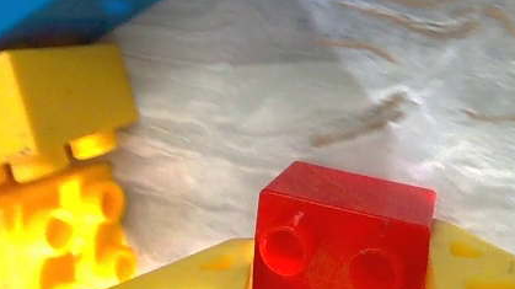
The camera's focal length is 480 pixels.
Gripper-to-small red lego near (341, 256) alignment offset, please. Use m.
Answer: right: 0.001; up: 0.010
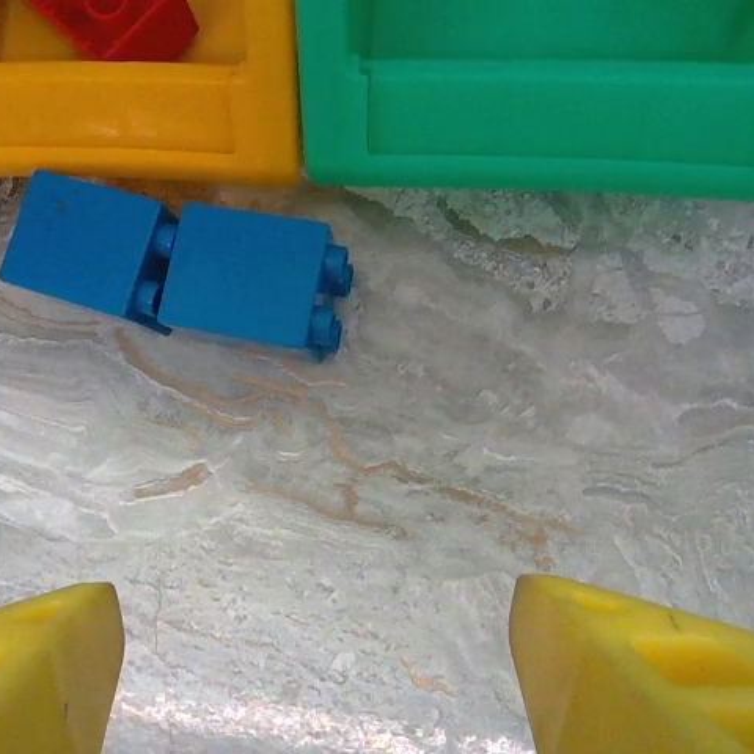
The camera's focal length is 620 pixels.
Gripper-to-yellow bin near (73, 110) alignment offset, please. Use m.
Answer: left: 0.060; up: 0.067
